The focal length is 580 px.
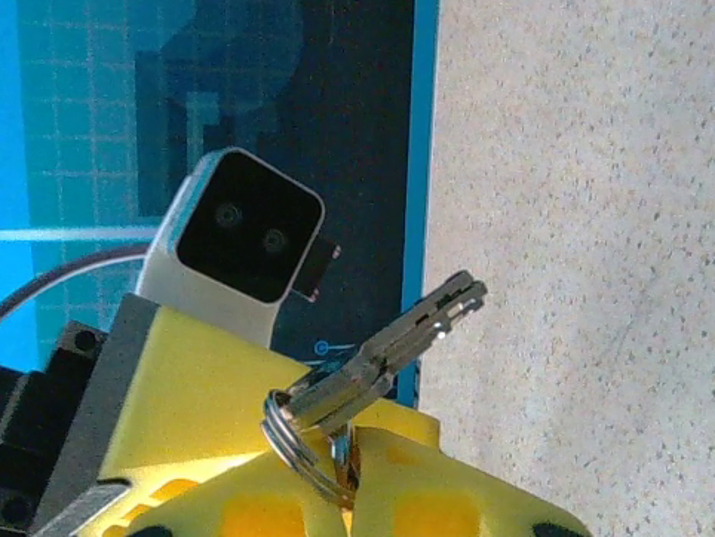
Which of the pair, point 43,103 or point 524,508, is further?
point 43,103

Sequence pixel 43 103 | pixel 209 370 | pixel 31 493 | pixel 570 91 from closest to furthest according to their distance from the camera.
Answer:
1. pixel 209 370
2. pixel 31 493
3. pixel 570 91
4. pixel 43 103

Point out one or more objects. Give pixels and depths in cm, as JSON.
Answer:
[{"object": "key", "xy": [387, 341], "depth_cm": 8.6}]

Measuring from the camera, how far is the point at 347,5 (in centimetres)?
63.1

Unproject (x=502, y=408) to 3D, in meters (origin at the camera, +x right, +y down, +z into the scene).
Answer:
(0.111, 0.107, 0.453)

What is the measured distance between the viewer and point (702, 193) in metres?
0.264

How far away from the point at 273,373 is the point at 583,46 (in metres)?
0.317

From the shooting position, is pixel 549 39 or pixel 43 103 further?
pixel 43 103

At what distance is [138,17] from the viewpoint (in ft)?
1.904

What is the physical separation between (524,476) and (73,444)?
36.9 centimetres

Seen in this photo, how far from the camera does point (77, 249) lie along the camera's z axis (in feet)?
2.009

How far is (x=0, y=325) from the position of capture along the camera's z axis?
59.8cm

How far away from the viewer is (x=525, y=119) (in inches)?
16.06

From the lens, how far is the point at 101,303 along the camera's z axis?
622 mm

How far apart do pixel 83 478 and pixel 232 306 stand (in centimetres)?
8.7

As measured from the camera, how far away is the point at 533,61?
0.397 m

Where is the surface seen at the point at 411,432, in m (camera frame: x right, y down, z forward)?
(0.011, 0.035, 0.124)

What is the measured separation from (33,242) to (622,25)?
1.883ft
